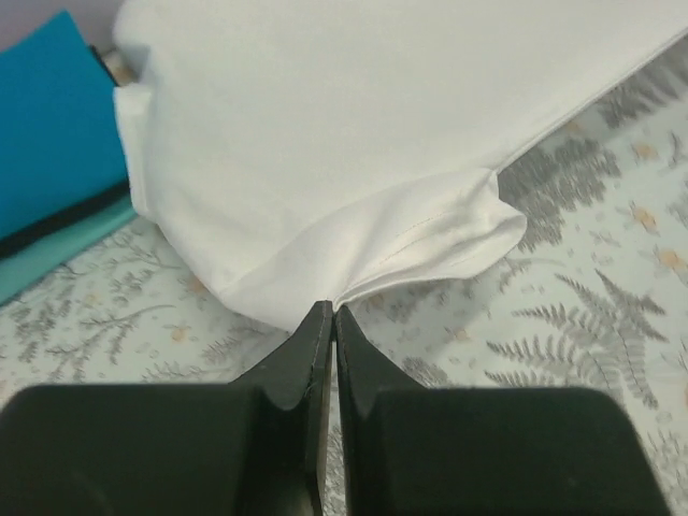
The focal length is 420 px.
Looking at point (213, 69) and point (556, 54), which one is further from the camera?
point (213, 69)

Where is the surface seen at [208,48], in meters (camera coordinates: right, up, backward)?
(-0.090, 0.151, -0.296)

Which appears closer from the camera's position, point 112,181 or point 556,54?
point 556,54

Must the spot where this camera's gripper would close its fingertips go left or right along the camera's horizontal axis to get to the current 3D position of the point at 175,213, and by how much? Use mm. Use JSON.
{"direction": "left", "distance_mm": 97}

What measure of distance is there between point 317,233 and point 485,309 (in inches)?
5.58

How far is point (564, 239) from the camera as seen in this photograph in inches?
12.17

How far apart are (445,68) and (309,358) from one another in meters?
0.24

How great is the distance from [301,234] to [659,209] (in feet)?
0.88

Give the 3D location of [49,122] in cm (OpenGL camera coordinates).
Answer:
(-24.4, 11.9, -35.5)

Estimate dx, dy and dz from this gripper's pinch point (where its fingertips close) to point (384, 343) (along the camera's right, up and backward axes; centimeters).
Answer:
(3.6, -4.0, -14.9)

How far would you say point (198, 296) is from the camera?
334 mm

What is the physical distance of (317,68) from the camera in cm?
28.2

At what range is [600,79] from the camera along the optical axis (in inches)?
10.18

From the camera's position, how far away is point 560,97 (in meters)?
0.26

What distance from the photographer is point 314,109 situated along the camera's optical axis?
276mm

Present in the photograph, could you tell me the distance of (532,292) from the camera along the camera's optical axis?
0.30m

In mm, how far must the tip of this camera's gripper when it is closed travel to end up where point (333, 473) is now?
53

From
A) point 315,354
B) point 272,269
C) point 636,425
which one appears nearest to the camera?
point 315,354

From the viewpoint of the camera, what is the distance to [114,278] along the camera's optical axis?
35.1cm

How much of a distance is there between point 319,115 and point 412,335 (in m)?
0.16

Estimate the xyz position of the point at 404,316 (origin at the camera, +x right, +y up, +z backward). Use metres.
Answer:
(0.050, -0.039, -0.304)

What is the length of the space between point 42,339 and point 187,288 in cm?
12.4

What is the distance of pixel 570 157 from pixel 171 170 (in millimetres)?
303

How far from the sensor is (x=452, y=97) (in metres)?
0.26

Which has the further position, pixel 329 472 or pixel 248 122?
pixel 248 122

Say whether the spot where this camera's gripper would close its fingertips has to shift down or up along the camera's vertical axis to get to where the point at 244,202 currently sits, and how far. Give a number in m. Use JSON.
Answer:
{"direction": "up", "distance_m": 0.054}

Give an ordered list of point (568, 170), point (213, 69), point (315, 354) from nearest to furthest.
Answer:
point (315, 354) → point (213, 69) → point (568, 170)
